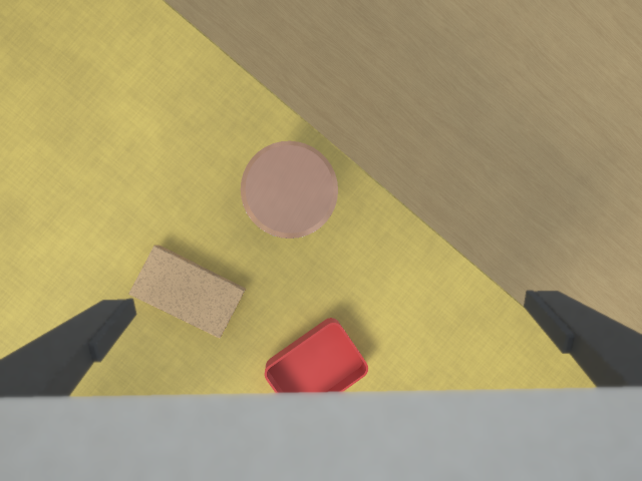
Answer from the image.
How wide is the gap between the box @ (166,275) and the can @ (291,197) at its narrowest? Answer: ~61 millimeters
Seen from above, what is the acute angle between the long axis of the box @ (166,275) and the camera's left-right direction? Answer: ~27°
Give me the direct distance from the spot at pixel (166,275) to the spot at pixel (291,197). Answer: ~163 millimeters
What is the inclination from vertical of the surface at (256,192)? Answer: ~90°
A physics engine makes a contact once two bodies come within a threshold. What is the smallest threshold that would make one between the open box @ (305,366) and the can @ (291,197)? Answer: ~89 millimeters
